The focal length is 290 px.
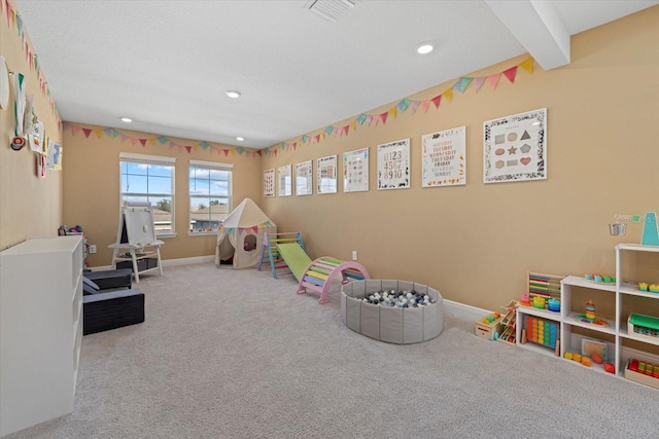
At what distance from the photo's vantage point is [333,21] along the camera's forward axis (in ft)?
6.95

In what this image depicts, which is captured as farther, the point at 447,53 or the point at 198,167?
the point at 198,167

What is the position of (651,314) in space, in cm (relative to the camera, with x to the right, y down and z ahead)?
(224, 66, 202)

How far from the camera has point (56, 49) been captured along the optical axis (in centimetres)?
251

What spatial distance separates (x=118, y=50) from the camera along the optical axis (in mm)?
2521

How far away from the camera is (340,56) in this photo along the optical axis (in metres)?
2.62

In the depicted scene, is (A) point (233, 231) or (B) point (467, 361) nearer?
(B) point (467, 361)

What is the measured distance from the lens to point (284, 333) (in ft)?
8.54

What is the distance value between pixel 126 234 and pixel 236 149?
8.91 feet

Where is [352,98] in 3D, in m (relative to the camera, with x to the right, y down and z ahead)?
(0.29, -1.51, 3.61)

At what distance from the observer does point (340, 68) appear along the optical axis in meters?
2.85

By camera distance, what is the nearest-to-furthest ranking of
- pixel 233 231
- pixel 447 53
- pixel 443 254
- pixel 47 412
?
pixel 47 412 → pixel 447 53 → pixel 443 254 → pixel 233 231

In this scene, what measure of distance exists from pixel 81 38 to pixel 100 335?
2478 millimetres

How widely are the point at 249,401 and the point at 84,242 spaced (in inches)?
158

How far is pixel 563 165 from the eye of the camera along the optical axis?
2373mm

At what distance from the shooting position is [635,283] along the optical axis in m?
2.06

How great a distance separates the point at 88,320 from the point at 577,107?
443cm

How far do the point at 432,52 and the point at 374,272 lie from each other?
104 inches

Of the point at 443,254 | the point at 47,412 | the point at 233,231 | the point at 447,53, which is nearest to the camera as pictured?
the point at 47,412

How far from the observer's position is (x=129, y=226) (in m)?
4.56

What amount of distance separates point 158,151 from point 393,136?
14.2 feet

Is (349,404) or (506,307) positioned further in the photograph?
(506,307)

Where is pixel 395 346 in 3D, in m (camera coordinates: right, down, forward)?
(0.54, 1.04, 2.37)
